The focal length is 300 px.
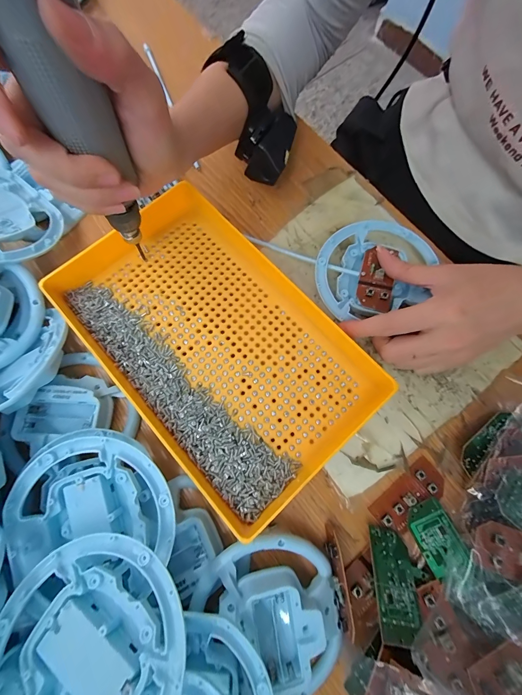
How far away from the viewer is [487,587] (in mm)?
191

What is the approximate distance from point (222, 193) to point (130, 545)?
30.2 centimetres

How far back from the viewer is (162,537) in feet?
0.598

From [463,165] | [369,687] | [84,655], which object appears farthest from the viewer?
[463,165]

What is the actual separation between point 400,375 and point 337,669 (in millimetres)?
208

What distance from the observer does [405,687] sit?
0.171 meters

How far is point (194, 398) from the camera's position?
9.10 inches

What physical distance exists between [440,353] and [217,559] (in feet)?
0.696

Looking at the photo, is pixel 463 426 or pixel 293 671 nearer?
pixel 293 671

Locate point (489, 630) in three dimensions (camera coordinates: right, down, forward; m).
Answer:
(0.139, 0.173, 0.182)

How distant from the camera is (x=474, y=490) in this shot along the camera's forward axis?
0.211 meters

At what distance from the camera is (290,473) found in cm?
22.0

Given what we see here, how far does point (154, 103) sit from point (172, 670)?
0.268 m

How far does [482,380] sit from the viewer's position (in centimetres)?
25.1

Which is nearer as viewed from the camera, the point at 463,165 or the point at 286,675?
the point at 286,675

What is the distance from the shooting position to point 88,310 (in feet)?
0.812

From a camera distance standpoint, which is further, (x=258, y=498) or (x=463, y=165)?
(x=463, y=165)

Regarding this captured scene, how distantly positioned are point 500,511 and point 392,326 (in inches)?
5.63

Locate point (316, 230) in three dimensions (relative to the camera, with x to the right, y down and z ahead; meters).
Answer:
(0.053, -0.112, 0.288)

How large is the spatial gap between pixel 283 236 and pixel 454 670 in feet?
1.108

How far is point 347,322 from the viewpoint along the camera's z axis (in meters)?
0.237

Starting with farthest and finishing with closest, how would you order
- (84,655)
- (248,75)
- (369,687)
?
(248,75) > (369,687) > (84,655)

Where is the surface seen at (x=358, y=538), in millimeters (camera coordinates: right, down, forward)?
(73, 143, 223)
